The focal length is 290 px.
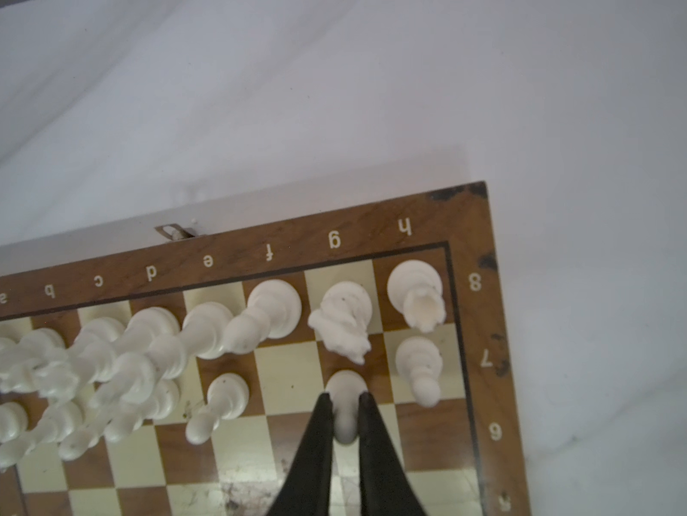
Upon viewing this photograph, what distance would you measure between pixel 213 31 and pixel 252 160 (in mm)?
52

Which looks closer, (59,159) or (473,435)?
(473,435)

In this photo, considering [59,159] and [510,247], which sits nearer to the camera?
[510,247]

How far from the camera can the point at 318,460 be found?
0.068 meters

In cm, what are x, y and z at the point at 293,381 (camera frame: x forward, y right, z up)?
(11.3, -1.9, -4.4)

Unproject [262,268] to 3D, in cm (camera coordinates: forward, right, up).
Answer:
(11.0, -3.1, -0.3)

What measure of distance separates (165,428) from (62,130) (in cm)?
13.5

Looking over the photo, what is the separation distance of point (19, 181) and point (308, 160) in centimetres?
14.5

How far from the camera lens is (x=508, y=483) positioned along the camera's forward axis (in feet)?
0.351

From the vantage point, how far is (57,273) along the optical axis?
0.124 m

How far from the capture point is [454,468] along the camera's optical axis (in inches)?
4.29

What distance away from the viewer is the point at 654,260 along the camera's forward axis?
0.344 feet

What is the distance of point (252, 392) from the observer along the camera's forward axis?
11.7 centimetres

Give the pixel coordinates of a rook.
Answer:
[416,290]

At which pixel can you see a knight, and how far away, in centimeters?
[343,324], 8.0 centimeters

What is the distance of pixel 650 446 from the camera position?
113 mm

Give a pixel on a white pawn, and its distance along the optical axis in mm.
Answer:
[345,386], 103 mm

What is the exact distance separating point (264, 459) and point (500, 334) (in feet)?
0.334

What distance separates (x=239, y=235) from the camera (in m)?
0.110
